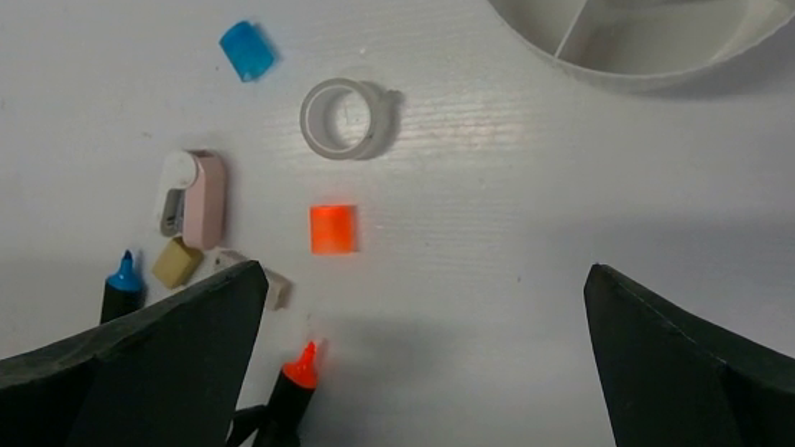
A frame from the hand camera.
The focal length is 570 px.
Tool tip moves 170 millimeters along its heading. Still short of the marker @ (122, 296) afterwards? (Y/N) N
Is the orange cap @ (331, 220) right of the gripper or left of it? left
Is the marker @ (122, 296) on the left or right of the gripper as seen in the photo? left
